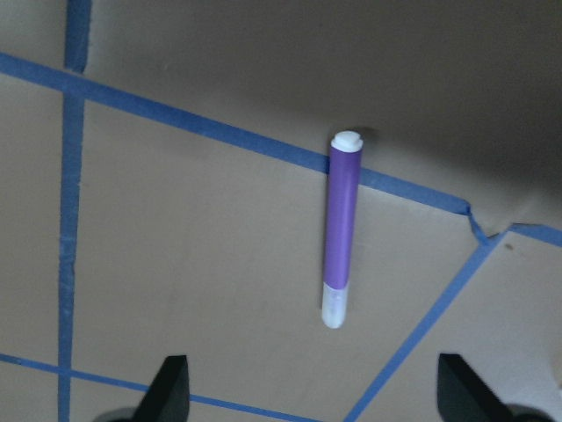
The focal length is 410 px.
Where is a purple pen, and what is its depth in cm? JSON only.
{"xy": [346, 147], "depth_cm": 19.6}
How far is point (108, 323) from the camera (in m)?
0.288
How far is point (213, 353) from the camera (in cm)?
30.4
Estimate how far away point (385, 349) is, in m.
0.295
